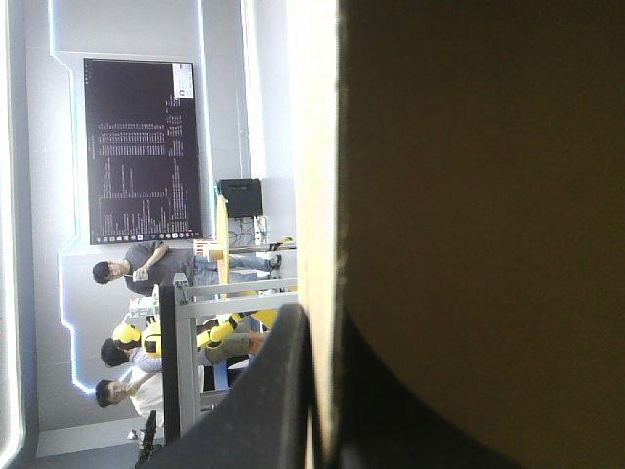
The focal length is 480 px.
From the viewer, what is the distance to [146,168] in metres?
5.180

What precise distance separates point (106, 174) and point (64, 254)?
0.912 meters

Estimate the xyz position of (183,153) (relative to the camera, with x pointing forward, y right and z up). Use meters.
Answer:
(5.275, -1.371, 0.618)

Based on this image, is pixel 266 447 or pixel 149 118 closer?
pixel 266 447

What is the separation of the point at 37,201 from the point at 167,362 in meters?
3.937

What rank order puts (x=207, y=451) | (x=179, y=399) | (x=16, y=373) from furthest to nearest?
(x=16, y=373) > (x=179, y=399) > (x=207, y=451)

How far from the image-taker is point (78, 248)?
4979 millimetres

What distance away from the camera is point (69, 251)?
495.7 centimetres

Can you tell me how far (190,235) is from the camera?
5.295m

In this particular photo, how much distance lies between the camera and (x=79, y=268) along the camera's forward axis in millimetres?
4979

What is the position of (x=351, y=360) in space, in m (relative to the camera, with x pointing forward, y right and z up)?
(0.088, 0.008, -0.027)

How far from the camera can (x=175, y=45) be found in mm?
5286

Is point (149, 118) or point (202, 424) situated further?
point (149, 118)

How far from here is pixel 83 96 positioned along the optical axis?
5.021 m

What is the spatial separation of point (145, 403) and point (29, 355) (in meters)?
1.410

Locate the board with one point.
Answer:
[469, 195]

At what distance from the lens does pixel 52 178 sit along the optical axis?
4.936 metres

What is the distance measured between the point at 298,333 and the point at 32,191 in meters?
5.537
